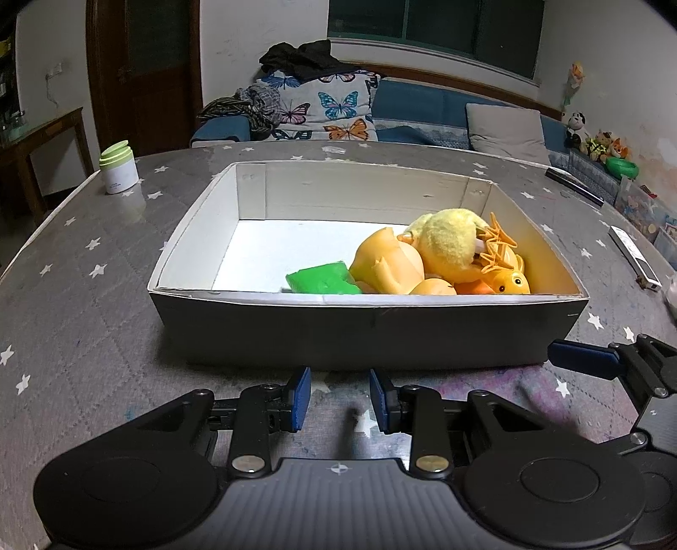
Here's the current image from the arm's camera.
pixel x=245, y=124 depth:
49 inches
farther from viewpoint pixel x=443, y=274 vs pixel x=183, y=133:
Pixel x=183, y=133
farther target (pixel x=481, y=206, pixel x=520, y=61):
Pixel x=520, y=61
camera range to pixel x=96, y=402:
7 inches
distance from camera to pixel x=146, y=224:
13 inches
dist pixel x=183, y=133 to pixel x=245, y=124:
39 inches
